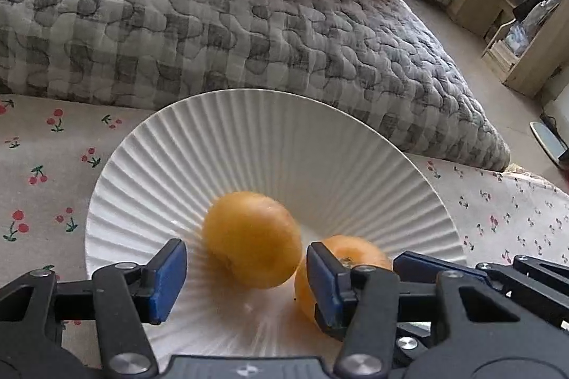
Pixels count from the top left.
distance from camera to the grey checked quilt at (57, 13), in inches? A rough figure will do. Roughly 9 inches from the viewpoint.
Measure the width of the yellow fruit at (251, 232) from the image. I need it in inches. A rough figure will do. My estimate is 2 inches.
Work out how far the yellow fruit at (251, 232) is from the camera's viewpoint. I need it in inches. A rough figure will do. Somewhere near 7 inches.
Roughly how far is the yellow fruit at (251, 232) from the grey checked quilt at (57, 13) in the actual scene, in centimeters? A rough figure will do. Estimated: 18 centimeters.
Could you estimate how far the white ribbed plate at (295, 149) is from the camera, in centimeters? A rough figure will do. Roughly 25 centimeters from the viewpoint.
